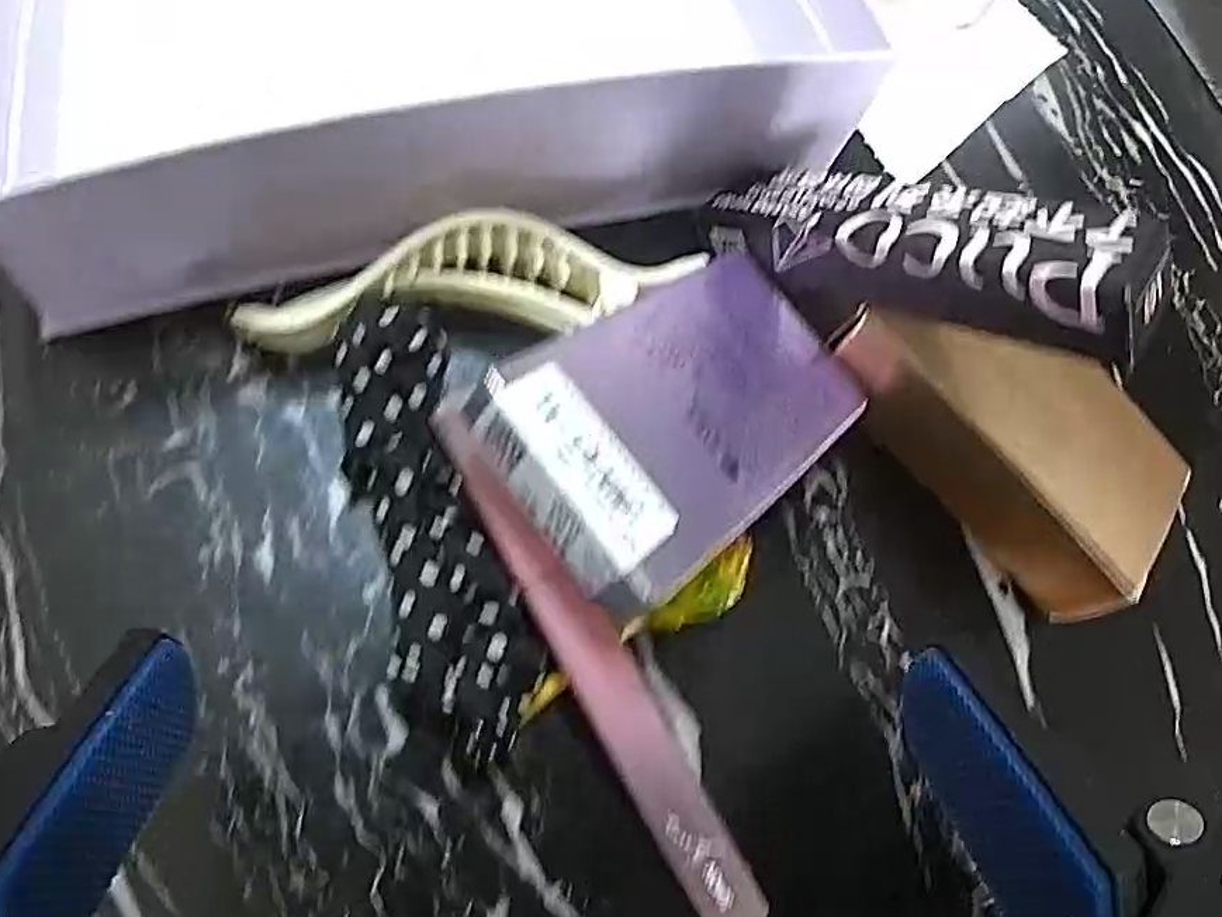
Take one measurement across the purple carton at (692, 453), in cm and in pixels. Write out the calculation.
True span ≈ 4.9 cm
Edges: (590, 325), (750, 525)
Span in pixels = √((750 − 590)² + (525 − 325)²) = 256 px
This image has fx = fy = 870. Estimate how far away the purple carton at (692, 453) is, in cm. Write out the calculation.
Depth = focal length × true span ÷ span in pixels = 870 × 4.9 ÷ 256 = 16.7 cm
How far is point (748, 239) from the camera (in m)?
0.206
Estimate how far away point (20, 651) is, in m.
0.167
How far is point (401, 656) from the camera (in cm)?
16.4
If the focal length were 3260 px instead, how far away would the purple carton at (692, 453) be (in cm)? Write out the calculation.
Depth = focal length × true span ÷ span in pixels = 3260 × 4.9 ÷ 256 = 62.4 cm
